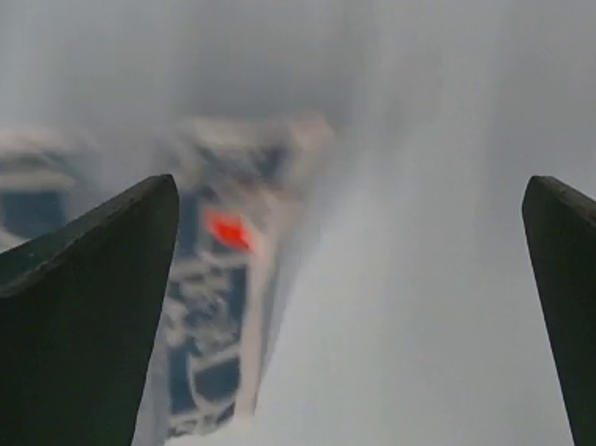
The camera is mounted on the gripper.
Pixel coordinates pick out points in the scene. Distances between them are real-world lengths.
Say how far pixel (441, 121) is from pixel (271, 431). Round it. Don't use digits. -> twenty-two centimetres
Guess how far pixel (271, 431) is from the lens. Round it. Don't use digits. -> forty-one centimetres
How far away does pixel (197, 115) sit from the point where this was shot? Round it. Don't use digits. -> forty-five centimetres
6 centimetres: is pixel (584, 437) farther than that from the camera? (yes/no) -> yes
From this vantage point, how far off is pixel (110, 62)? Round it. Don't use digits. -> fifty centimetres
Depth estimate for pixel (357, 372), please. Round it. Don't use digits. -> thirty-eight centimetres
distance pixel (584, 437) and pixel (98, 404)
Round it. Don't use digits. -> nine centimetres
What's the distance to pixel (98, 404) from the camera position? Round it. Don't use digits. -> eleven centimetres
